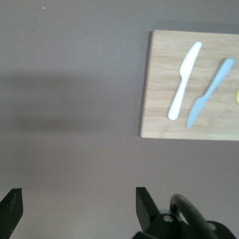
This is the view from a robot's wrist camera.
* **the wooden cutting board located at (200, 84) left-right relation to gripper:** right
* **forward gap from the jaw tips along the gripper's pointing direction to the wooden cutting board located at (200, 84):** 10.9 inches
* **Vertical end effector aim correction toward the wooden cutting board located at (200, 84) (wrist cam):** up
